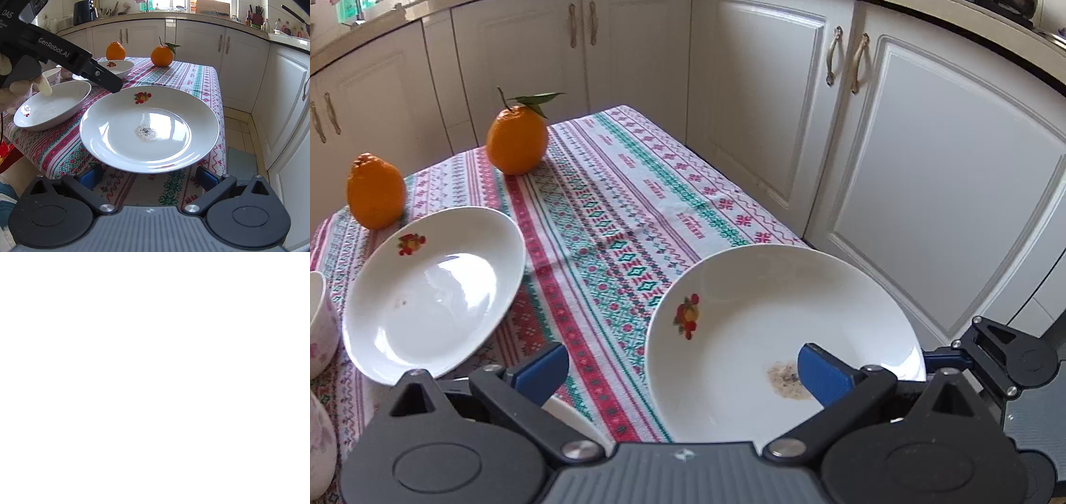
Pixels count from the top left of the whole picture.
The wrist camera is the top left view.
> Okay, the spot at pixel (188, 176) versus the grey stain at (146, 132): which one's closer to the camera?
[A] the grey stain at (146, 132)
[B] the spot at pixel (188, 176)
[B]
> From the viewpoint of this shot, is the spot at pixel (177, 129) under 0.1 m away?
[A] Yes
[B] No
[B]
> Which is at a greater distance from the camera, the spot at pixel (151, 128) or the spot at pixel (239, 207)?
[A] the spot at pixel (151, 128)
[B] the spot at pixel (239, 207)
[A]
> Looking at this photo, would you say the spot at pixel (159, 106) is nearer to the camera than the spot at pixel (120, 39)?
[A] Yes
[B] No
[A]
